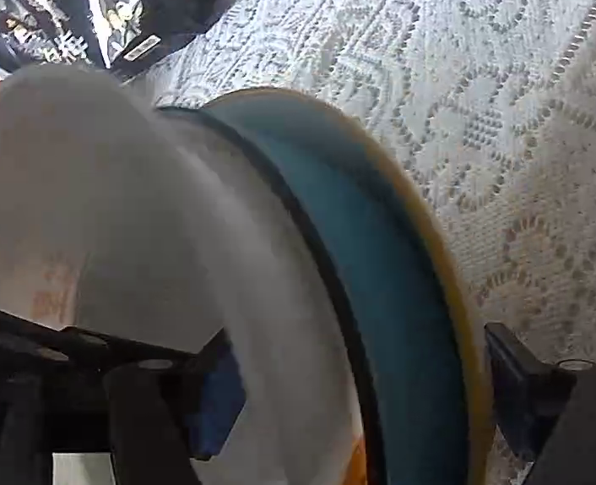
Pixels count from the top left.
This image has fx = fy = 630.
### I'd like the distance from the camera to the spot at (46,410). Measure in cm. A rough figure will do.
Approximately 8 centimetres.

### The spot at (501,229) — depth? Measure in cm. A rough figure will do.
Approximately 20 centimetres.

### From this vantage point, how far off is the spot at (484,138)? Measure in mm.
Approximately 222 millimetres.

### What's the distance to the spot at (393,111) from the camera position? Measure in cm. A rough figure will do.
Approximately 27 centimetres.

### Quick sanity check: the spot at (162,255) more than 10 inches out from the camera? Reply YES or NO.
NO.

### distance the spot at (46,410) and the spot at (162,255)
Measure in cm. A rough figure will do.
Approximately 8 centimetres.

